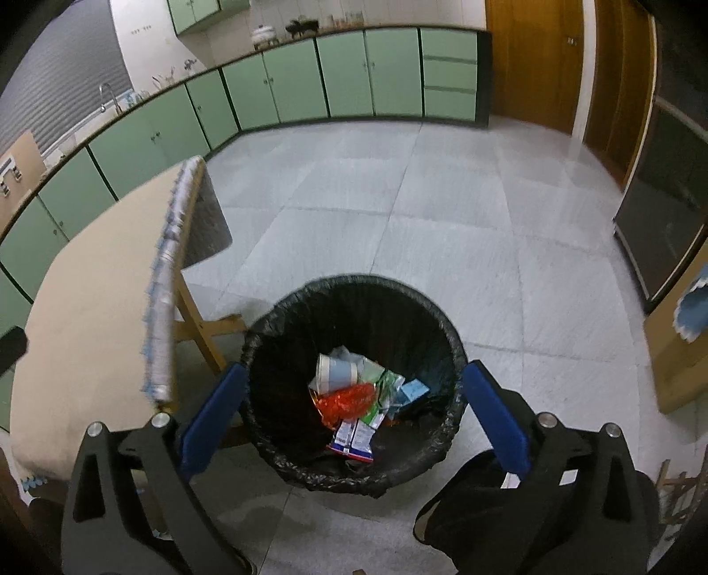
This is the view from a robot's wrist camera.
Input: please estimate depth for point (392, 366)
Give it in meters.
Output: Approximately 0.534 meters
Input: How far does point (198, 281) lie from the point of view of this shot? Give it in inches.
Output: Approximately 37.3 inches
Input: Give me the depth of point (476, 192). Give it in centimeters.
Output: Approximately 106.9 centimeters
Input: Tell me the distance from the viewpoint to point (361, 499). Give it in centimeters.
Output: Approximately 46.1 centimeters
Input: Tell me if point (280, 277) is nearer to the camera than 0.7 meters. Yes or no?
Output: No
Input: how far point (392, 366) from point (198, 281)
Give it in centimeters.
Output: Approximately 83.6 centimeters
